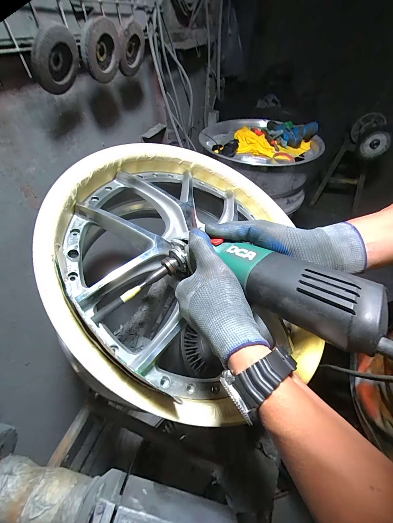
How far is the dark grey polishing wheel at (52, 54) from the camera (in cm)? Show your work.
Endpoints: (55, 23), (55, 95)
True span ≈ 12.1 cm
Span in pixels = 95 - 23 = 72 px
Focal length ≈ 220 px
Depth = focal length * true span / span in pixels = 220 * 12.1 / 72 = 37.0 cm
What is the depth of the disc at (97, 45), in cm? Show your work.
Endpoints: (101, 16), (100, 83)
True span ≈ 13.5 cm
Span in pixels = sqrt((101 - 100)^2 + (83 - 16)^2) = 67 px
Depth = focal length * true span / span in pixels = 220 * 13.5 / 67 = 44.3 cm
